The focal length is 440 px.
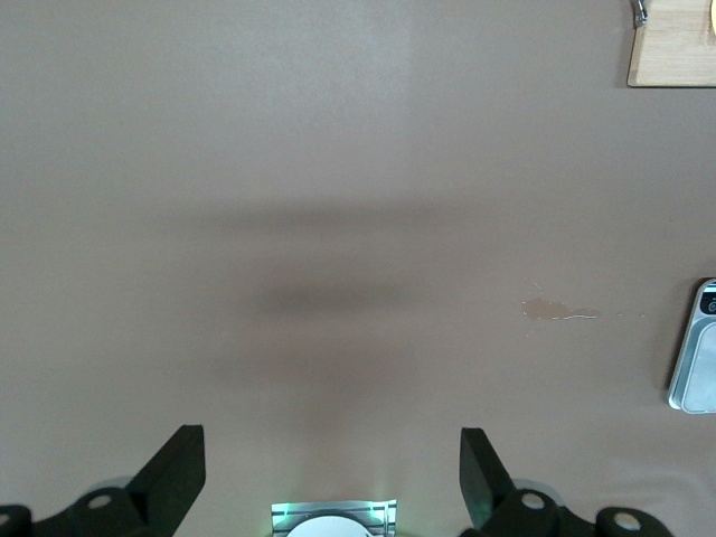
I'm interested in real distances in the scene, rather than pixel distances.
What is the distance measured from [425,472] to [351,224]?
1.341ft

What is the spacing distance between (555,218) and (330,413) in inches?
15.77

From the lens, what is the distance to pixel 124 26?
44.2cm

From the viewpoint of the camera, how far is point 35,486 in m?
0.628

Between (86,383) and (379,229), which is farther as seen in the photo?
(86,383)

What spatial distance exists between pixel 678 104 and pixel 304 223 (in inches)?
18.16

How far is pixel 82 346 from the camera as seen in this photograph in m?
0.558

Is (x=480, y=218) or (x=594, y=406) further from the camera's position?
(x=594, y=406)

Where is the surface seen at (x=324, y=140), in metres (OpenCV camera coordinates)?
(-0.042, -0.151, 0.493)

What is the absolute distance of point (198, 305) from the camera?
1.805 ft

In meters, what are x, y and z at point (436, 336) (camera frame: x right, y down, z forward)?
(0.102, 0.085, 0.587)

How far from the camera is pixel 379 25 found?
0.457 m

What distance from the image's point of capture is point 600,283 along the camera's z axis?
0.577m

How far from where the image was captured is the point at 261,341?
57.2 cm

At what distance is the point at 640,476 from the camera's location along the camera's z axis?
69.7 centimetres

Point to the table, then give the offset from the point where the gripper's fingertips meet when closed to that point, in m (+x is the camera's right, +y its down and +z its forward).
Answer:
[331,453], offset (-0.034, 0.206, 0.479)

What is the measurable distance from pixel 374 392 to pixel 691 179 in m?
0.492

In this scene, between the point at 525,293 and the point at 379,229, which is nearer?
the point at 379,229
